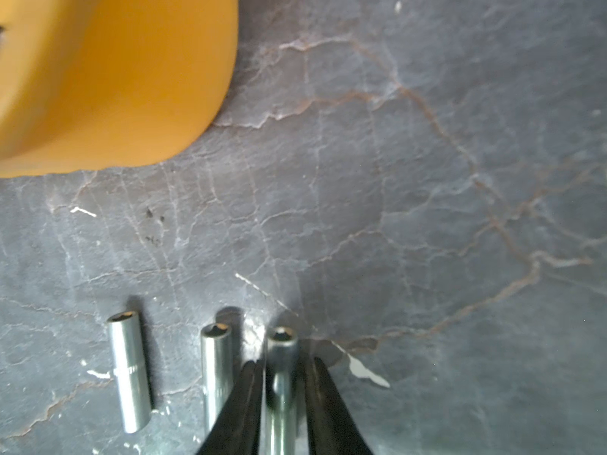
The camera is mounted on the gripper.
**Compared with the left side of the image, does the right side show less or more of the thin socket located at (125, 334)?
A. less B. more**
A.

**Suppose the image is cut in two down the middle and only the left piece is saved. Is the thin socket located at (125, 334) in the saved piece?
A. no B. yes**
B.

